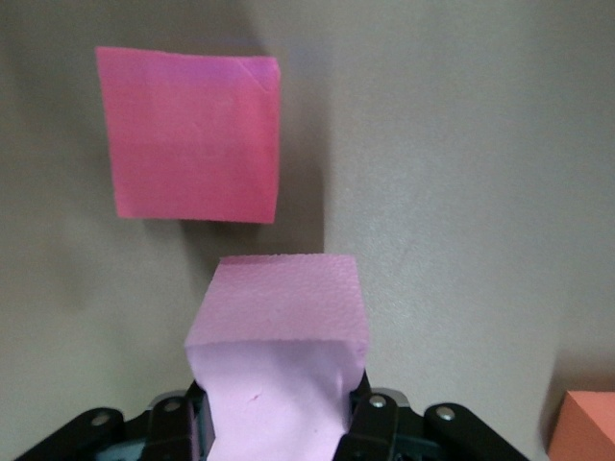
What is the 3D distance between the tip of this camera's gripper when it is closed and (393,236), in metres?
0.093

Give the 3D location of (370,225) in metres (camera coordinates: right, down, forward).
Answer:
(0.034, -0.004, 0.206)

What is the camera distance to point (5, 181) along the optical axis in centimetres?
19.2

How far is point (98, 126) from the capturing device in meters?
0.185

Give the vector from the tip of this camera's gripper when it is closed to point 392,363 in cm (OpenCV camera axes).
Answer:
(6.4, 2.5, 7.4)

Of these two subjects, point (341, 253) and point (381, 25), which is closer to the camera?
point (381, 25)

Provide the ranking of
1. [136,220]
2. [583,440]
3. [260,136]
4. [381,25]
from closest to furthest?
1. [260,136]
2. [381,25]
3. [136,220]
4. [583,440]

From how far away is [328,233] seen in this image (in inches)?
8.16

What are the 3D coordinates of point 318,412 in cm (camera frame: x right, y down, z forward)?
(0.3, 6.2, 12.6)

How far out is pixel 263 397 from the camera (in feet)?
0.406

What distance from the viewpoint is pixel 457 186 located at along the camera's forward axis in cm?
20.0

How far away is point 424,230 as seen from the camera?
0.208 meters

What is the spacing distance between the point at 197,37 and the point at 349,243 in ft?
0.421

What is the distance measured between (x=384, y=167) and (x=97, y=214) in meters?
0.156

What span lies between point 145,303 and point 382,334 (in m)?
0.144

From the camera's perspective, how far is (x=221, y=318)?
0.124 meters

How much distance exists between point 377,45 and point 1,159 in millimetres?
197

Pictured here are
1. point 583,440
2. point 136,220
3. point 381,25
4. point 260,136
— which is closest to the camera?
point 260,136

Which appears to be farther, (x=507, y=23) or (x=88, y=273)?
(x=88, y=273)

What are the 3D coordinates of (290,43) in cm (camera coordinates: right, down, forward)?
(-0.9, -8.9, 17.5)

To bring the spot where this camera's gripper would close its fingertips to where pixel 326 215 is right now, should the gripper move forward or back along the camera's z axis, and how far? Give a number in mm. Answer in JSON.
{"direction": "forward", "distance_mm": 40}

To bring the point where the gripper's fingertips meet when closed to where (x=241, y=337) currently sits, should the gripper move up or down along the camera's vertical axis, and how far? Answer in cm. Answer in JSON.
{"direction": "up", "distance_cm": 2.7}

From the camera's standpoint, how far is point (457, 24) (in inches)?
6.87

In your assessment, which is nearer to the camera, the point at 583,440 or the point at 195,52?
the point at 195,52

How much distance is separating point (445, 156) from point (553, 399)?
0.188m

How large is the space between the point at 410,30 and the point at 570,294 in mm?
180

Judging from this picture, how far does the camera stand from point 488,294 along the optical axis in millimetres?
223
